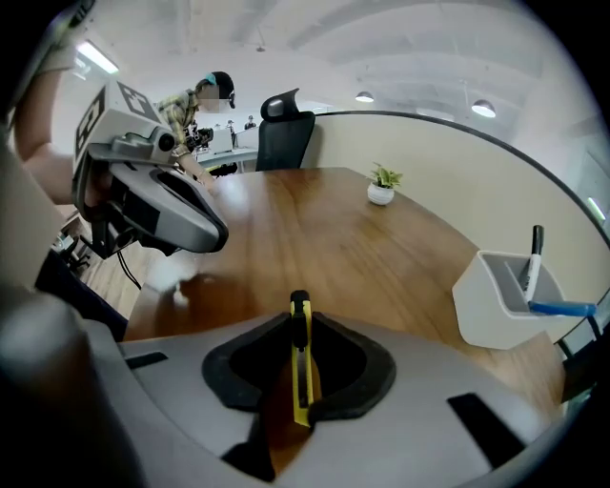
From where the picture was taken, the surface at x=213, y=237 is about 8.9 centimeters away.
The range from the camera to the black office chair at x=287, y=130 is 72.8 centimeters.
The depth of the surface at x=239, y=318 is 11.9 centimeters.
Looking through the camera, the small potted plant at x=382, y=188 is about 28.6 centimeters away.
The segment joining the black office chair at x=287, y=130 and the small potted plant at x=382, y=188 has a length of 75.2 centimeters.
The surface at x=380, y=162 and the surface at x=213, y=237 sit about 64.0 centimeters from each other.
